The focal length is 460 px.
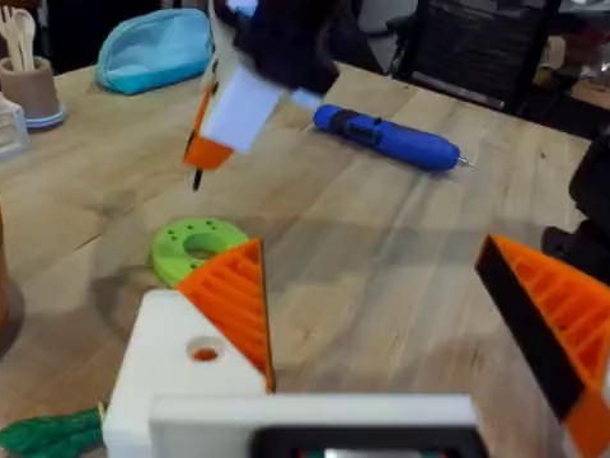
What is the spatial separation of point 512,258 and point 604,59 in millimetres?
1904

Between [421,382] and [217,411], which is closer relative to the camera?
[217,411]

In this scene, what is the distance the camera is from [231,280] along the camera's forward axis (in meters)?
0.163

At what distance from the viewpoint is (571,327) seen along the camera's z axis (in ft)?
0.524

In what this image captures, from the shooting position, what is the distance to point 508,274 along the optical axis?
0.175m

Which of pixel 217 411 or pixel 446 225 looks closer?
pixel 217 411

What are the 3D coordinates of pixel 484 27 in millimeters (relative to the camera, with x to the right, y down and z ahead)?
(613, -692, 1661)

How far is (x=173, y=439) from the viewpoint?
4.04 inches

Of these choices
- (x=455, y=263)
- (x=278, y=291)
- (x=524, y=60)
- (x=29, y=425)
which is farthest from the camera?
(x=524, y=60)

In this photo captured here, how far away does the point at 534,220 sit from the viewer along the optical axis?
0.593 metres

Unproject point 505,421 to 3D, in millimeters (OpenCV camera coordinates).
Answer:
(143, 138, 345)

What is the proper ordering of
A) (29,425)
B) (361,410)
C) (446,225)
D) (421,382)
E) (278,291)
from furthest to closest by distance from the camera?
1. (446,225)
2. (278,291)
3. (421,382)
4. (29,425)
5. (361,410)

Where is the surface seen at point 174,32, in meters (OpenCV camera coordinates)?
(-0.201, -0.303, 0.702)

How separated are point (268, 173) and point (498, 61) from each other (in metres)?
1.393

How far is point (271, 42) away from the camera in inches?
9.62

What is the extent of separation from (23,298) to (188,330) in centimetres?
26.8

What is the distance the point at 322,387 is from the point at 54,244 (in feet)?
0.845

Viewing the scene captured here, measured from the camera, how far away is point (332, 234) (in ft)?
1.591

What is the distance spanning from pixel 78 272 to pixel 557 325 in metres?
0.340

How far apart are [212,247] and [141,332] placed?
28.5cm

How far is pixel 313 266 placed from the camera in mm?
437

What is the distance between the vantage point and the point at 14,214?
0.407 m
